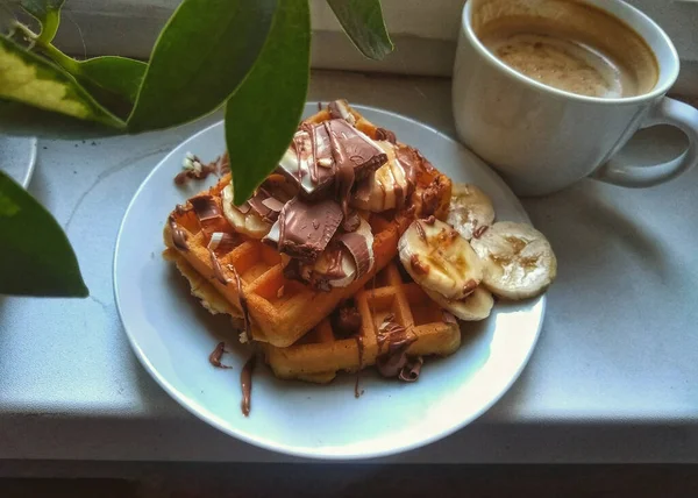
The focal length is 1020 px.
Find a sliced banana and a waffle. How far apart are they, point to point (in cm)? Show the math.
Sliced banana: pixel (440, 258), depth ≈ 47.4 cm
Waffle: pixel (266, 264), depth ≈ 48.2 cm
Offset in the image plane ≈ 8.1 cm
Depth offset = 48.2 − 47.4 = 0.8 cm
Straight-line distance = √(offset in the image plane² + depth offset²) = √(8.1² + 0.8²) = 8.1 cm
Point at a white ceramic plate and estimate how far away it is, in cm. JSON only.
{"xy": [306, 404], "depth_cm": 44.8}
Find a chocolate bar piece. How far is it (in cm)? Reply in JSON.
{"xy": [328, 156], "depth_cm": 45.9}
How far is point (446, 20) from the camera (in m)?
0.575
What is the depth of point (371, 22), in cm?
35.3
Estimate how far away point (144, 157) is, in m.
0.556
